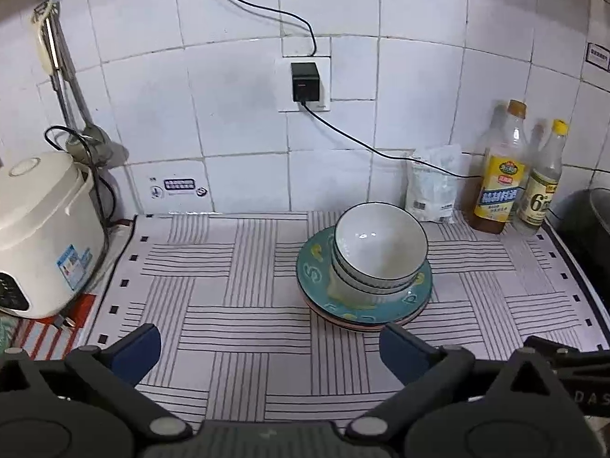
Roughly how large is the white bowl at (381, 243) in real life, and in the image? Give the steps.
Real size ≈ 11.5 cm
Edge pixels: (339, 218), (418, 269)
Size in pixels = √((418 − 339)² + (269 − 218)²) = 94 px
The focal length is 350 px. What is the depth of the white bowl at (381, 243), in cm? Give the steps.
Depth = focal length × real size / size in pixels = 350 × 11.5 / 94 = 42.8 cm
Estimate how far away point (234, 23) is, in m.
0.433
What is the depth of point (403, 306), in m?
0.427
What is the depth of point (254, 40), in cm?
45.2
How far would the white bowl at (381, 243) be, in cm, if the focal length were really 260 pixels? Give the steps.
Depth = focal length × real size / size in pixels = 260 × 11.5 / 94 = 31.8 cm
